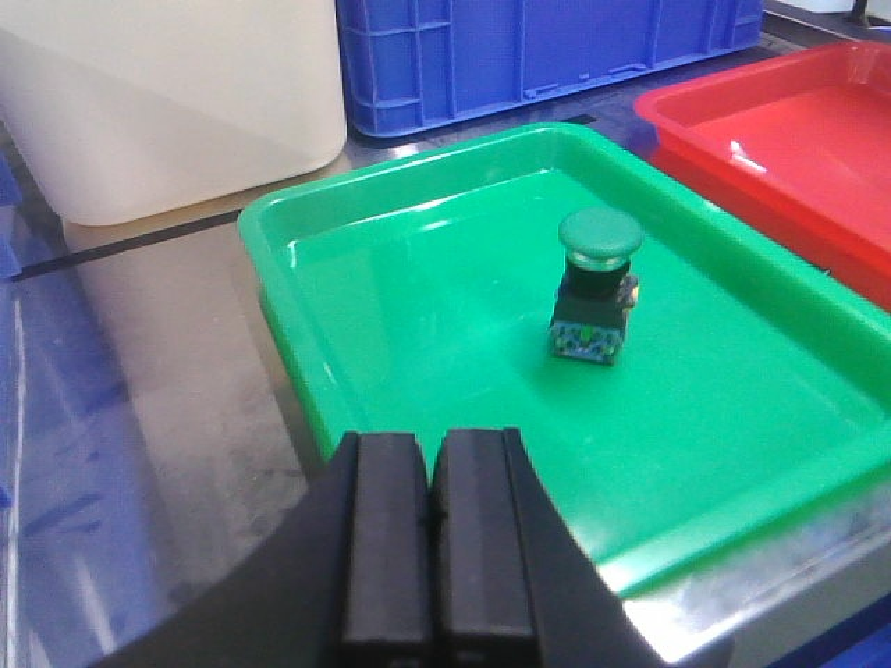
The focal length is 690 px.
Q1. Which is it for the green button to reach the blue crate near (428, 63): farther from the camera, or closer to it? Answer in JSON.
A1. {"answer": "farther"}

Q2. Tell me whether the green button has to head closer to the camera or farther from the camera to reach the red tray near (781, 139). Answer in JSON.
A2. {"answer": "farther"}

Q3. Which way, up or down in the image, would the red tray near (781, 139) have to slide to end up at the green tray near (409, 272)? Answer in JSON.
A3. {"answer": "down"}

Q4. which way does the green tray near (409, 272) need to move to get to the red tray near (781, 139)? left or right? Answer in JSON.
A4. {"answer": "right"}

